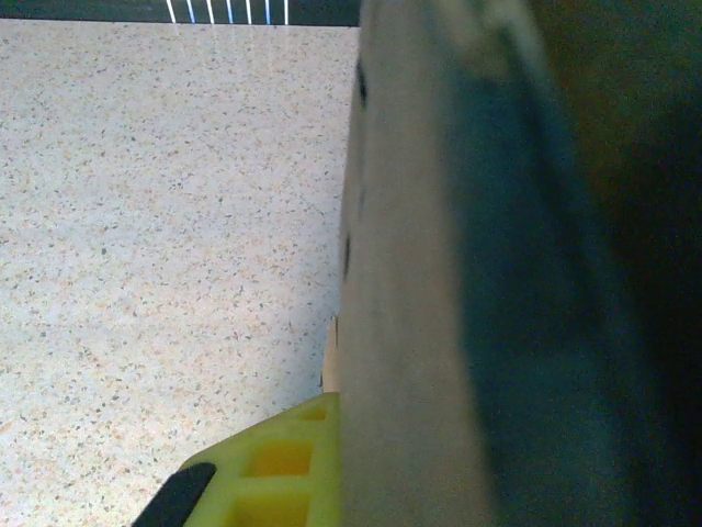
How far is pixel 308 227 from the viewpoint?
350 millimetres

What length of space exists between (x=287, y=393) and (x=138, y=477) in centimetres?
10.5

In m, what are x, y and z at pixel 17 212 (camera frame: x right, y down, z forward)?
(-0.257, -0.039, 0.325)

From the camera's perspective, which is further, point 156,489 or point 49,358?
point 49,358

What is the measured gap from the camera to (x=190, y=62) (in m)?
0.402

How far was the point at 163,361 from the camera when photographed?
29.6 centimetres

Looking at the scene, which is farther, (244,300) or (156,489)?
(244,300)

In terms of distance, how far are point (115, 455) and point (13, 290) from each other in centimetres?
14.1

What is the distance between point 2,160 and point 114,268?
137 mm

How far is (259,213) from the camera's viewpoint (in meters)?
0.349

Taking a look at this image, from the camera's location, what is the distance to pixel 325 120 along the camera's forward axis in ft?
1.295

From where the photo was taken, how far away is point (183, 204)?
0.345 meters

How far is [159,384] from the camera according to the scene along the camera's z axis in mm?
290

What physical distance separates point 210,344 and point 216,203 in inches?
4.54

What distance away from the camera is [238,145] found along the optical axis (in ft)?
1.222

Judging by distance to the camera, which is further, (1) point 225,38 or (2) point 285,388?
(1) point 225,38

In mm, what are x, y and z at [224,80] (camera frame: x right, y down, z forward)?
(-119, -171, 398)

